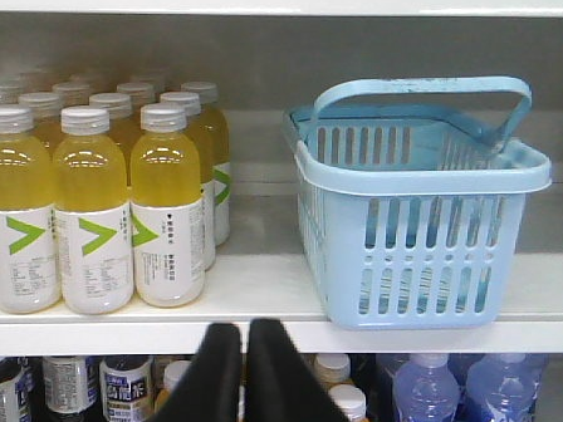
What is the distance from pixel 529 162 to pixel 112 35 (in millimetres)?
539

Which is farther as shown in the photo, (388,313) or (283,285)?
(283,285)

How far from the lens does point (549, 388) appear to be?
974 millimetres

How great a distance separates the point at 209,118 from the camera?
2.070 feet

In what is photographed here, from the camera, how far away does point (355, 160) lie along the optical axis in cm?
74.4

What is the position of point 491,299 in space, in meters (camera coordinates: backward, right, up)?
(-0.547, 0.179, -0.076)

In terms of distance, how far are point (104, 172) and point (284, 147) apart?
1.287 feet

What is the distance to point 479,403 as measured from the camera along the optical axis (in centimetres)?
71.1

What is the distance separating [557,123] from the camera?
35.05 inches

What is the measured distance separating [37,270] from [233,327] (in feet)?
1.56

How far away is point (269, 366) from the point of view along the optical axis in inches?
3.80

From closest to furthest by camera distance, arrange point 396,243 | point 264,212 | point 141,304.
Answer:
point 396,243
point 141,304
point 264,212

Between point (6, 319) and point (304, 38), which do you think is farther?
point (304, 38)

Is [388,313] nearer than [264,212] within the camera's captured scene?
Yes

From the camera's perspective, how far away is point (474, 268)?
1.729 ft

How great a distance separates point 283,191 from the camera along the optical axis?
0.89 meters

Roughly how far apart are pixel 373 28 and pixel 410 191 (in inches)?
16.58

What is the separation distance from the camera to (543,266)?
69.2cm

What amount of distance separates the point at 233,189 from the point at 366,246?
1.301 ft

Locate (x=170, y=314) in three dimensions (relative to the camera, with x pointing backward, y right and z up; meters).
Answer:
(-0.568, -0.102, -0.096)

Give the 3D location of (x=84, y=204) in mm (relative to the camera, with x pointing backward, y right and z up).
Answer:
(-520, -167, 6)

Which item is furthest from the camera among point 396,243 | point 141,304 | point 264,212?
point 264,212

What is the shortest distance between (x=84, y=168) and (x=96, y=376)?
336 mm
